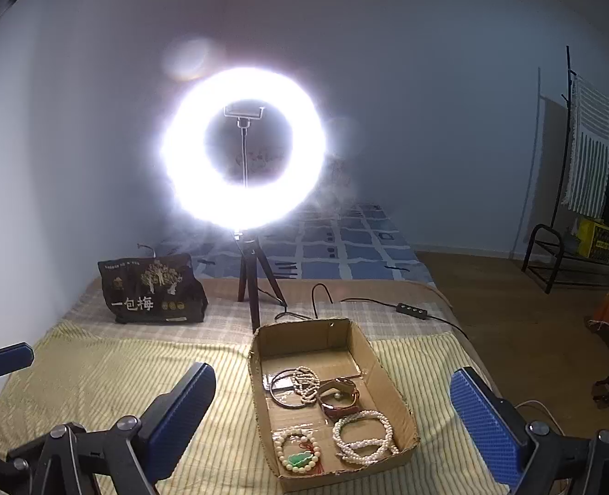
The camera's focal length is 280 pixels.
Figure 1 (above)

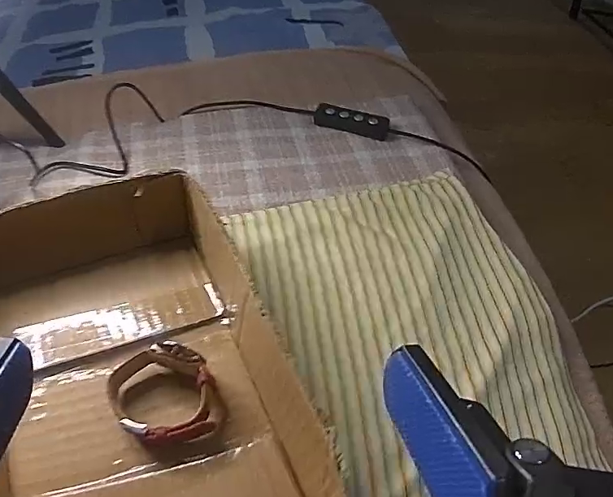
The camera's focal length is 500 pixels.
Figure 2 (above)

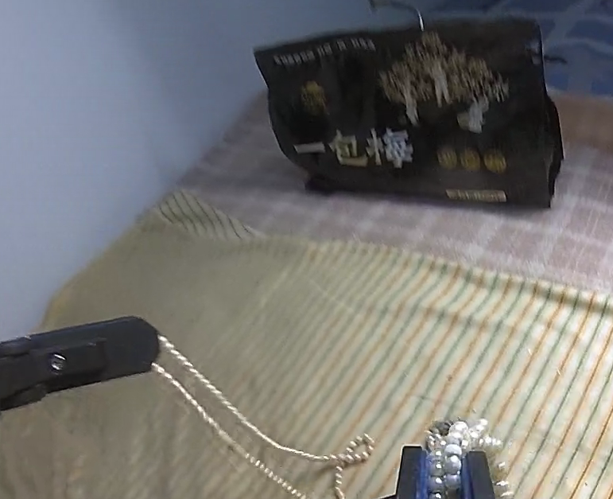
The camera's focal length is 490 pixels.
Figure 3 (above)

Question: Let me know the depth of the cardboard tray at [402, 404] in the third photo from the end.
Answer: 11.7 inches

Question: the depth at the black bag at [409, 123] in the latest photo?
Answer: 14.4 inches

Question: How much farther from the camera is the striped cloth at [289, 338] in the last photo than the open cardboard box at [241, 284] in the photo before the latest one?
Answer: 2.7 inches

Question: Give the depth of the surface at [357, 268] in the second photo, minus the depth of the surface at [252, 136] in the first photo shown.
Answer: -4.4 inches

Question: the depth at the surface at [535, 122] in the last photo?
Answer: 11.9 inches

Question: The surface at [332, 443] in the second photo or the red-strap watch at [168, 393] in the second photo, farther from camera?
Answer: The red-strap watch at [168, 393] in the second photo

